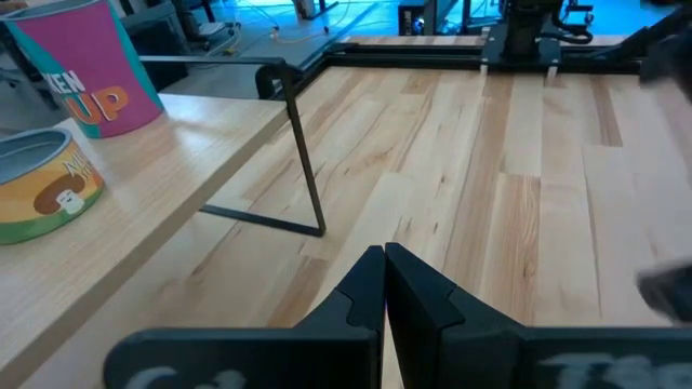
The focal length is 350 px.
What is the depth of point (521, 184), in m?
0.384
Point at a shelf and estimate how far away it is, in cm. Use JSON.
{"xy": [162, 172], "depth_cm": 21.4}
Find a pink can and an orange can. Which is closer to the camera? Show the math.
Pink can: at (91, 70), depth ~ 23.4 cm
Orange can: at (43, 189), depth ~ 17.4 cm
Comparison: 17.4 < 23.4
Answer: orange can
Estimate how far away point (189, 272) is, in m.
0.344
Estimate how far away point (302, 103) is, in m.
0.610
